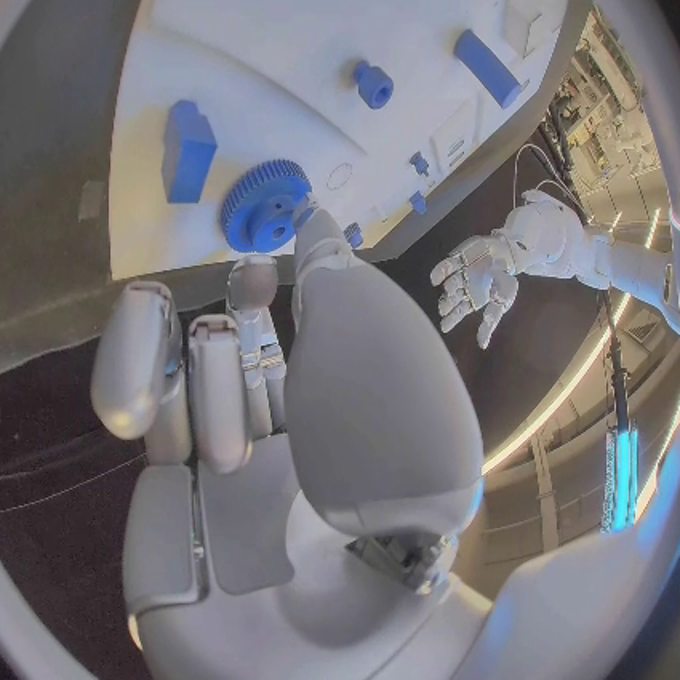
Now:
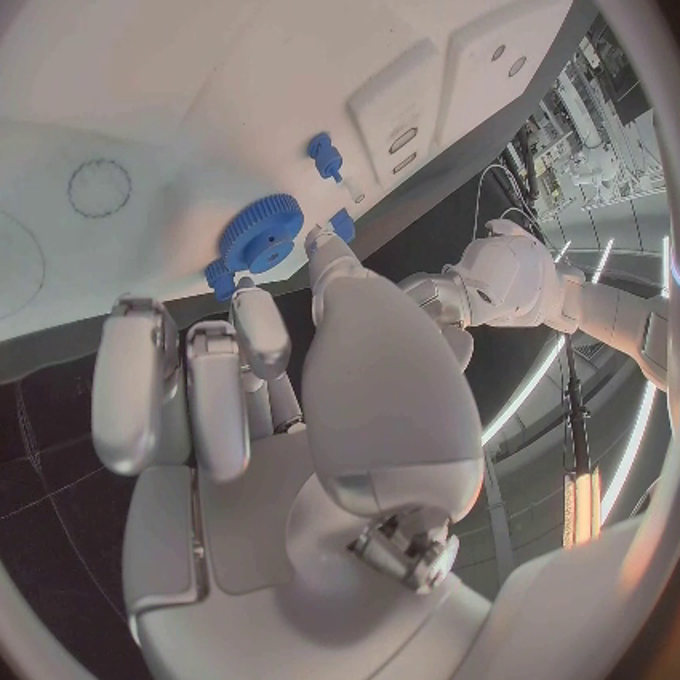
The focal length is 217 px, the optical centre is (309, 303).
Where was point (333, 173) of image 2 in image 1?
[424, 172]
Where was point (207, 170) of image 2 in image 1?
[373, 171]
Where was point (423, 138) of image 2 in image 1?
[467, 143]
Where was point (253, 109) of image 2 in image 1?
[398, 146]
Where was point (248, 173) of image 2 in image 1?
[385, 173]
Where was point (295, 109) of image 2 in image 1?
[410, 143]
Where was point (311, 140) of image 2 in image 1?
[412, 155]
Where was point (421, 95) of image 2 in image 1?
[465, 123]
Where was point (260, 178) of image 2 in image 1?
[388, 175]
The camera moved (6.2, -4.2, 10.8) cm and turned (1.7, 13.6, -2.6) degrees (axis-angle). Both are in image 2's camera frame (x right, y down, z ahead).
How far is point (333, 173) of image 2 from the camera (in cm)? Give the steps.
Match in image 1: (424, 172)
Lens distortion: too large to triangulate
Depth: about 10.6 cm
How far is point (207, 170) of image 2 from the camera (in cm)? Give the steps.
Match in image 1: (373, 171)
Lens distortion: too large to triangulate
Depth: about 8.0 cm
